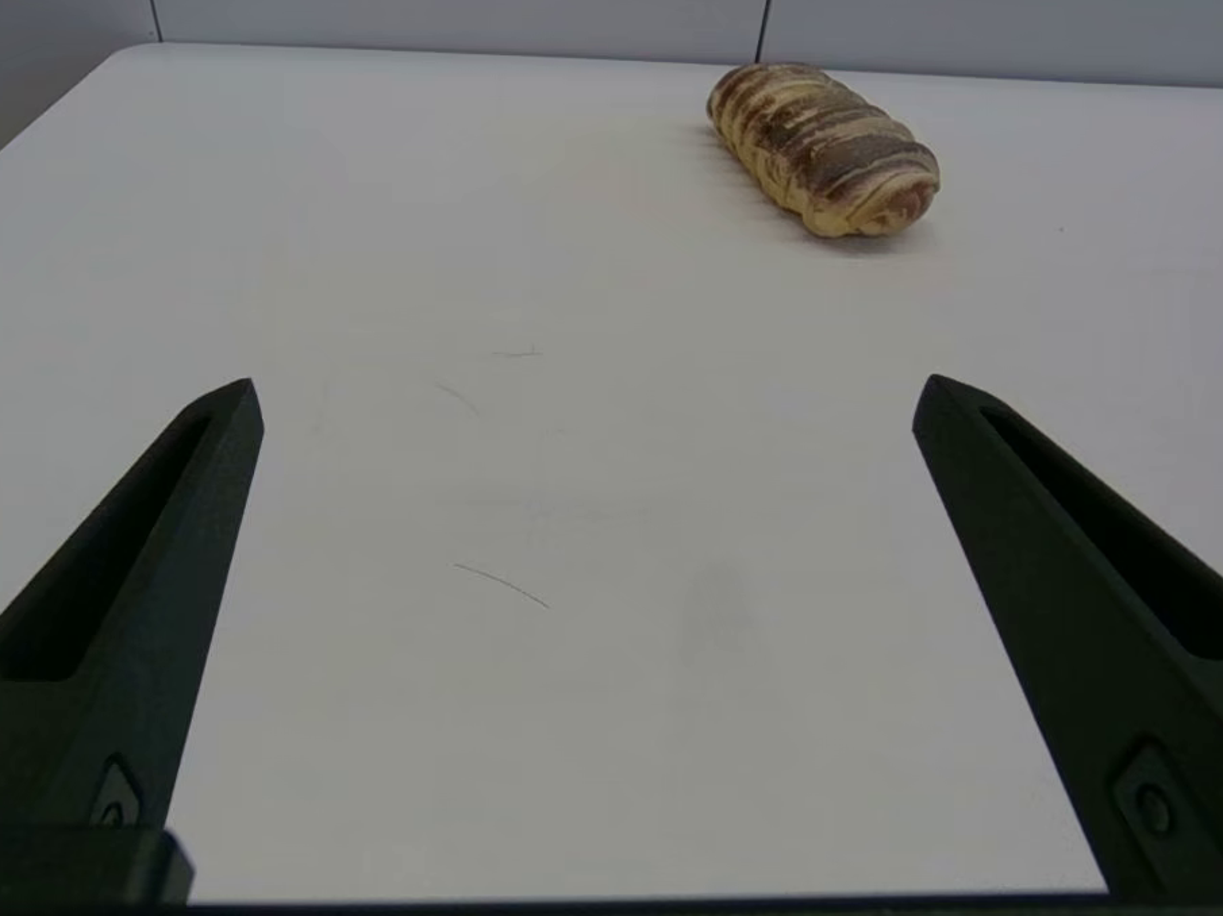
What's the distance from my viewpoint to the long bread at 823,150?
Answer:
~40.0cm
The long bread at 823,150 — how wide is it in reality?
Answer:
~6.6cm
